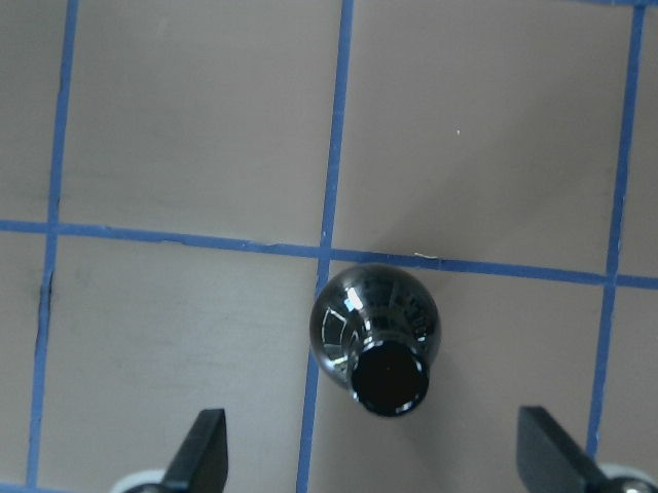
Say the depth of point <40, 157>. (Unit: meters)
Close to 0.427 m.

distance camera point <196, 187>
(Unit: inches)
Roughly 16.6 in.

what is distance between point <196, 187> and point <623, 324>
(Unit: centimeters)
Somewhere around 39.2 cm.

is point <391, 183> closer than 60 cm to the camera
yes

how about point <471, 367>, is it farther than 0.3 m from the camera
yes

